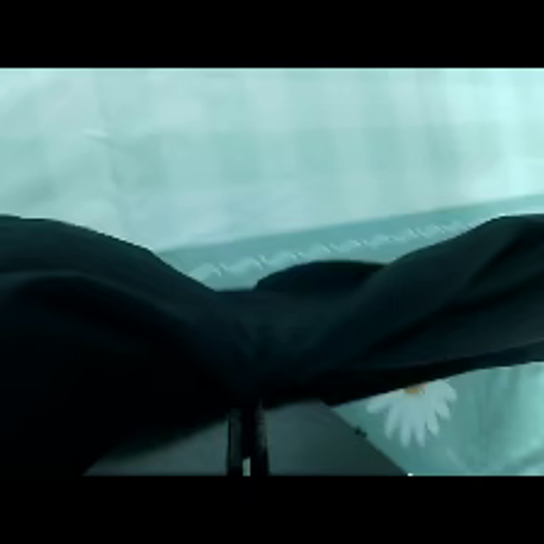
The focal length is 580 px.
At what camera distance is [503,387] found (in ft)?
1.845

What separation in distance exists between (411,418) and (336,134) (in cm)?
24.6

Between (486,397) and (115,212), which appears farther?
(486,397)

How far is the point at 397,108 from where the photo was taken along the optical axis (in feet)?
1.700

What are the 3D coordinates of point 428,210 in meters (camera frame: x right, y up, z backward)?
(0.159, 0.065, -0.529)

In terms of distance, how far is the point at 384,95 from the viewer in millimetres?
512

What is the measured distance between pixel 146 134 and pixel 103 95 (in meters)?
0.037

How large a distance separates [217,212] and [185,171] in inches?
1.42

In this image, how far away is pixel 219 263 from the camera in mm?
411

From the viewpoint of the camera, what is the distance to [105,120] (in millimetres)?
380

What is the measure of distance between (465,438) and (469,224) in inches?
7.81

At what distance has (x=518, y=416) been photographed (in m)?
0.572

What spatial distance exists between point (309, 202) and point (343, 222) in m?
0.036

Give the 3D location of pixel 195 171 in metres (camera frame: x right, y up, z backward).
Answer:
(-0.041, 0.078, -0.410)

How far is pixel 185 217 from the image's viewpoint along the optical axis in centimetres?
40.2

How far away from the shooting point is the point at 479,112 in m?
0.576

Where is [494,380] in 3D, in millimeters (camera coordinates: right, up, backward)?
(229, -94, -555)

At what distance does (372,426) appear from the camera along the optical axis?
0.469m

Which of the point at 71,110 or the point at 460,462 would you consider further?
the point at 460,462

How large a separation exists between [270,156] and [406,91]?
0.167 m

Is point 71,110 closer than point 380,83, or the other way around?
point 71,110
